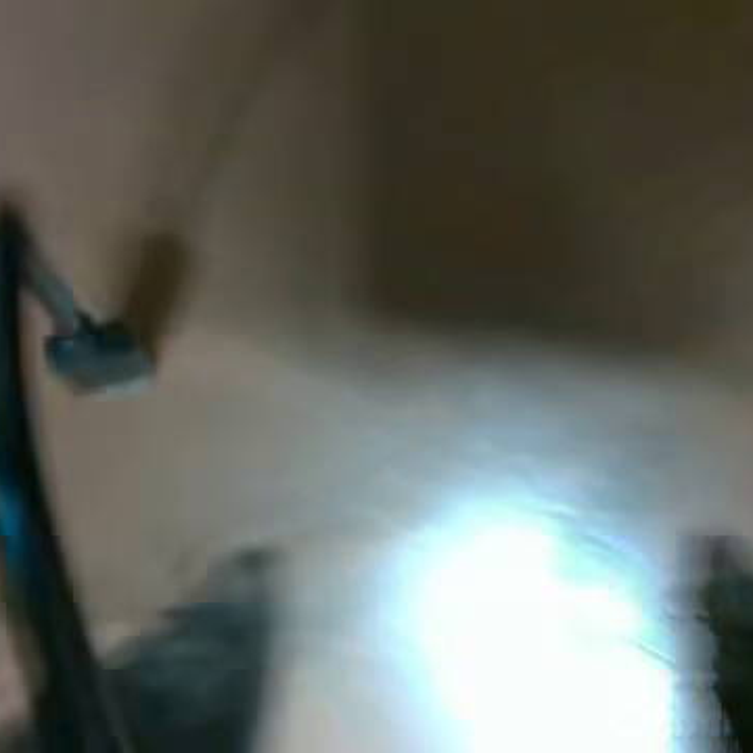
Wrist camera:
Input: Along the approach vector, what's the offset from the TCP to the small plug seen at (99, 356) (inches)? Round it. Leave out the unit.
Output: 3
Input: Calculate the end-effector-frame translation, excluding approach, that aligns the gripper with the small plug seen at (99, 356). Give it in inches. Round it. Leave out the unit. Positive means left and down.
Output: [3, 0]
